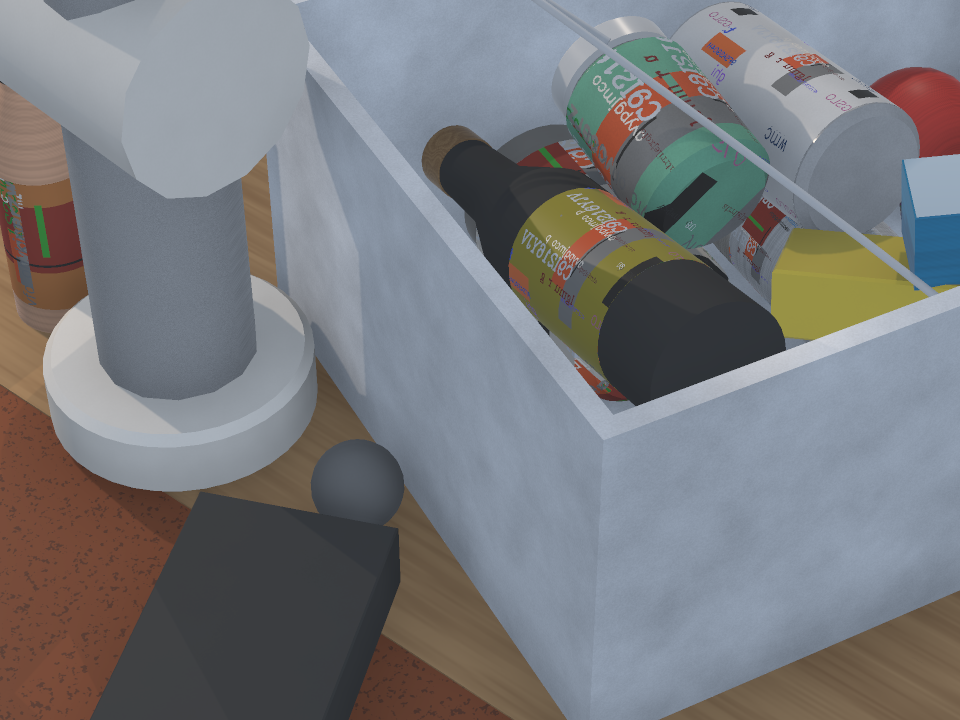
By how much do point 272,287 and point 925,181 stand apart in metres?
0.30

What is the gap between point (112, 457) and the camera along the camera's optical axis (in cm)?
95.5

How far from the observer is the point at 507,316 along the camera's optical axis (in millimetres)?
795

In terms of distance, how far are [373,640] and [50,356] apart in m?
0.21

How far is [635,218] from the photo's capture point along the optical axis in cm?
88.9

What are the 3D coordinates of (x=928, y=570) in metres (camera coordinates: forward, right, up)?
(0.902, 0.183, -0.086)

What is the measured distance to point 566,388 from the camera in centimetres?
76.7

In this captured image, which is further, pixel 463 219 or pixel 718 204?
pixel 463 219

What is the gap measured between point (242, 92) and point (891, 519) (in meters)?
0.30

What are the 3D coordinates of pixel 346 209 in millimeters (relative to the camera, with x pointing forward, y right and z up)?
(920, -56, 63)

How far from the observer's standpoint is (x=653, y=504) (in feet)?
2.57

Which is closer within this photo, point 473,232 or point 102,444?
point 102,444

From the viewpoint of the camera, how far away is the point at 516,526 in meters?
0.85

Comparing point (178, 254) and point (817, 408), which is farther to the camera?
point (178, 254)

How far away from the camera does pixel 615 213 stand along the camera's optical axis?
889 millimetres

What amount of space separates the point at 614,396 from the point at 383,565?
15.3cm

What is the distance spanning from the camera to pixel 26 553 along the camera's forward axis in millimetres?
942
